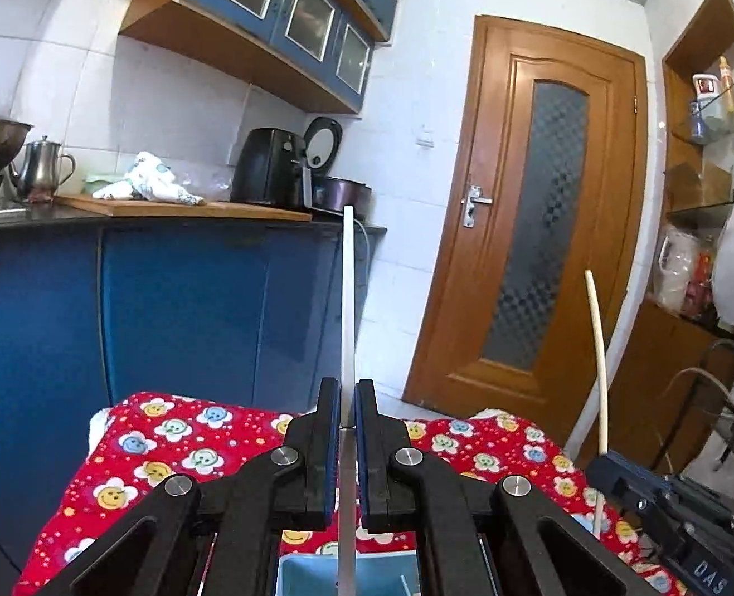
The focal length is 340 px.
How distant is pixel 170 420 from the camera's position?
324 mm

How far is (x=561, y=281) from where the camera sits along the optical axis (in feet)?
4.234

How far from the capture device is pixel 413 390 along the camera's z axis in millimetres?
1588

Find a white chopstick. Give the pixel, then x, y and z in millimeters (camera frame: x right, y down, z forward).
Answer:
[347,307], at (-8, 4, 147)

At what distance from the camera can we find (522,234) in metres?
1.319

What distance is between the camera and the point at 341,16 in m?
1.066

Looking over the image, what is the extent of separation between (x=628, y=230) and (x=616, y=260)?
0.144m

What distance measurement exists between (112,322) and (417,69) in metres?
1.579

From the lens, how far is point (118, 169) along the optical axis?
0.794 m

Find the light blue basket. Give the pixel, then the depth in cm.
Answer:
(302, 586), 12.5 cm

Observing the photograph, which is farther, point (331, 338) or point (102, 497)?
point (331, 338)

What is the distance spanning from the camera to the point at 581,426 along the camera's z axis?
1.288 meters

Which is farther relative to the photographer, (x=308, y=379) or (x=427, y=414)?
(x=427, y=414)

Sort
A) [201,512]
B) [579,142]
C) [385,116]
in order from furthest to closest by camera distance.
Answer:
1. [385,116]
2. [579,142]
3. [201,512]

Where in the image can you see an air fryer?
(269, 174)

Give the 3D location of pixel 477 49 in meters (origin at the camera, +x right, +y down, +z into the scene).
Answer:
(0.524, -1.134, 1.219)

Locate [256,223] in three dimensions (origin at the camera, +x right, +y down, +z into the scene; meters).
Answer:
(-0.260, -0.177, 0.770)

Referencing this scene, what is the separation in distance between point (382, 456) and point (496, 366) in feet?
4.912

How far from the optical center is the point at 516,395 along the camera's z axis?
141.6 centimetres

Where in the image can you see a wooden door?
[536, 263]

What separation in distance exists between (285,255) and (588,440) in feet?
4.694
